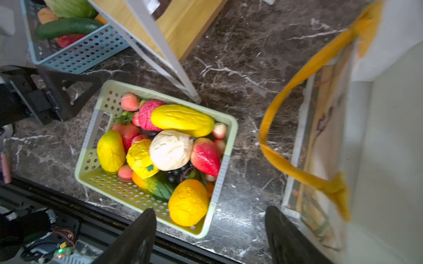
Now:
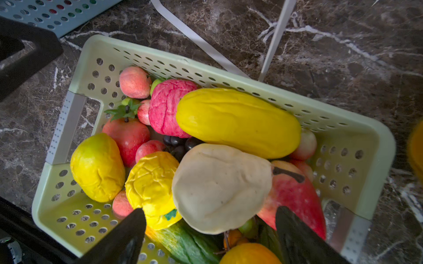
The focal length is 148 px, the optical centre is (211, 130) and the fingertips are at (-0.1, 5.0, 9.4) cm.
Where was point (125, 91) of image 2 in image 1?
[124, 107]
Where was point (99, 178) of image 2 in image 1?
[112, 153]
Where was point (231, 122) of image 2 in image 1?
[175, 120]
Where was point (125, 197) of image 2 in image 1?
[125, 167]
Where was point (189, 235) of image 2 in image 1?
[161, 182]
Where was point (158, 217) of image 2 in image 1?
[143, 168]
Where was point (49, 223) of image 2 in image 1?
[85, 180]
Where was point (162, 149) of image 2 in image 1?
[146, 138]
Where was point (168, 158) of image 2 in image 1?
[149, 141]
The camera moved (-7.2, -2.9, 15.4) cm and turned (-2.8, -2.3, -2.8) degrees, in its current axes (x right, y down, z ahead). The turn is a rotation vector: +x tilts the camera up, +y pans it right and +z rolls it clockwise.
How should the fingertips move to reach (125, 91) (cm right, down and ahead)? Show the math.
In image 1: (124, 107)
Lens distortion: small
With the camera's turn undone = (124, 107) rotated by (2.8, 2.3, 2.8) degrees = (132, 96)
Parallax in x = 132 - 125 = 7 px, too small to triangulate
Depth by eye ≈ 19.7 cm
Right of the camera ≈ -11.4 cm
Down from the camera ≈ -4.9 cm
From the fingertips = (right, down, depth) - fingertips = (-11.4, -4.9, 19.7) - (-0.1, 5.0, 9.4) = (-11.3, -9.9, 10.3) cm
Between the fingers? no
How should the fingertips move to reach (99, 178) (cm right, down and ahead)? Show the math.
In image 1: (112, 153)
Lens distortion: small
With the camera's turn undone = (112, 153) rotated by (2.8, 2.3, 2.8) degrees = (120, 141)
Parallax in y = 141 - 178 = -37 px
Pixels from centre = 141 - 130 = 11 px
Depth = (focal length × move down - pixels from centre × move ahead) / parallax = (148 × (-2.9) - 11 × 15.4) / (-37) = (-429.2 - 169.4) / (-37) = -598.6 / (-37) = 16.2 cm
Right of the camera ≈ -12.3 cm
Down from the camera ≈ 4.9 cm
From the fingertips = (right, down, depth) - fingertips = (-12.3, 4.9, 16.2) - (-0.1, 5.0, 9.4) = (-12.2, -0.1, 6.8) cm
Between the fingers? no
